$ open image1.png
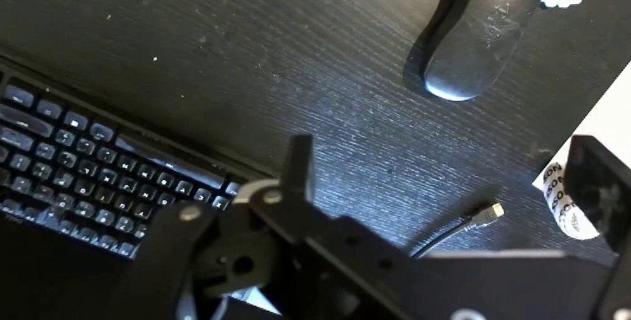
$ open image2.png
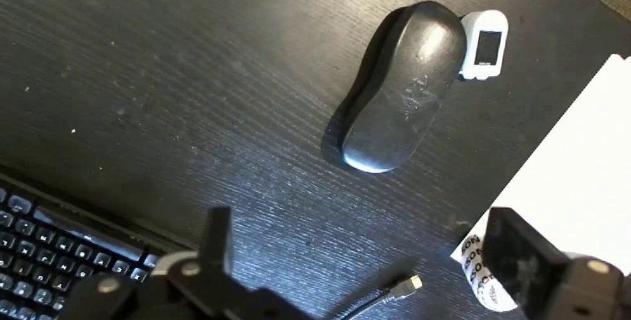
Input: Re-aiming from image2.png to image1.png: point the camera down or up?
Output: down
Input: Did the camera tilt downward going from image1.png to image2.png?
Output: no
